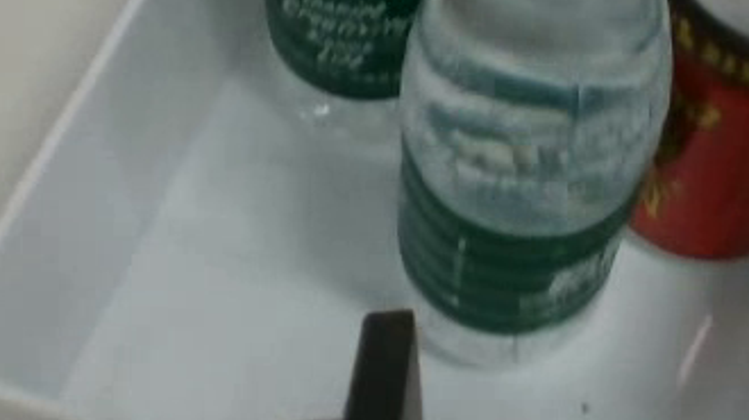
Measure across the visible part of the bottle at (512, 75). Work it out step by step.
Physical size ≈ 5.5 cm
Opposite edges: (410, 50), (663, 114)
Apparent size = sqrt((663 - 410)^2 + (114 - 50)^2) = 261 px
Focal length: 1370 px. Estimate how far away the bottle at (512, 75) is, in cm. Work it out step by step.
Distance = focal length * physical size / apparent size = 1370 * 5.5 / 261 = 28.9 cm
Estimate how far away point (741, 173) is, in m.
0.353
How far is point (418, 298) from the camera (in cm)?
36.6
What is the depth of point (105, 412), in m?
0.379
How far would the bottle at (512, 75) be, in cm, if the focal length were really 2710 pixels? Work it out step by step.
Distance = focal length * physical size / apparent size = 2710 * 5.5 / 261 = 57.1 cm
